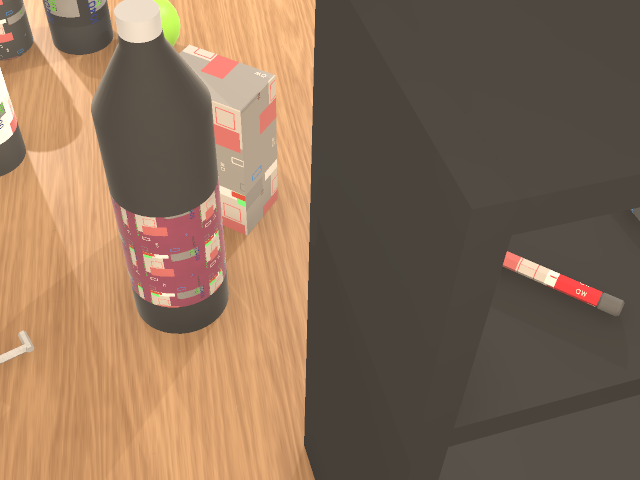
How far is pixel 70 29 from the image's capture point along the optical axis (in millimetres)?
1002

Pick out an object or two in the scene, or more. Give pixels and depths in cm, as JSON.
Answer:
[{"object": "bottle", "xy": [162, 174], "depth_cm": 60.5}]

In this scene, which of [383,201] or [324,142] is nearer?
[383,201]

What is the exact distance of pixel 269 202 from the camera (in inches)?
33.62

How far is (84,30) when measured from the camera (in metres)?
1.007

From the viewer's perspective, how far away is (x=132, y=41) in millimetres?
552

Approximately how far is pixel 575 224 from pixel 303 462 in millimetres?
334

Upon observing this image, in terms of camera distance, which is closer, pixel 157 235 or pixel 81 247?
pixel 157 235

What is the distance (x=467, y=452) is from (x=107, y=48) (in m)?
0.744

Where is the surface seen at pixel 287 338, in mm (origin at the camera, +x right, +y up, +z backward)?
(-30, -90, -753)

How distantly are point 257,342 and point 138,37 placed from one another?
0.310m

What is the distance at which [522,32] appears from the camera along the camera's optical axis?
0.312m

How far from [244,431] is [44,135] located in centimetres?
44.3

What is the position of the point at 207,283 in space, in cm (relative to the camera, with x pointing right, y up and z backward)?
(-9.8, -3.8, -71.8)

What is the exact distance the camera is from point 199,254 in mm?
685

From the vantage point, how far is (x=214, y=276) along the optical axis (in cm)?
72.2

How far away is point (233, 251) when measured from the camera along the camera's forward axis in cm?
82.1

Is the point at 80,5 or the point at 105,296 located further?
the point at 80,5
